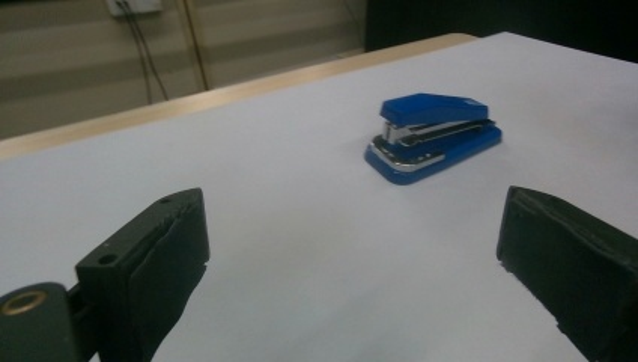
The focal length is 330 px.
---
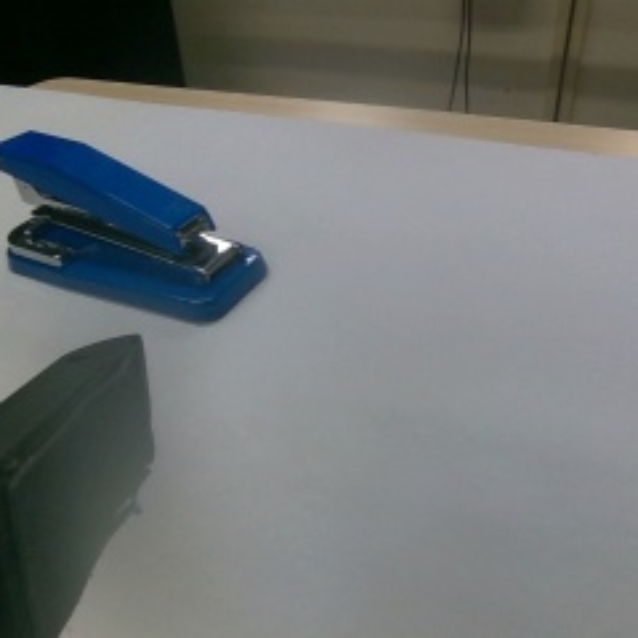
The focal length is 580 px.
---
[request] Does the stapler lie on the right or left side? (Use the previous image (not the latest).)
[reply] right
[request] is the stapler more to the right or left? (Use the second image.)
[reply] left
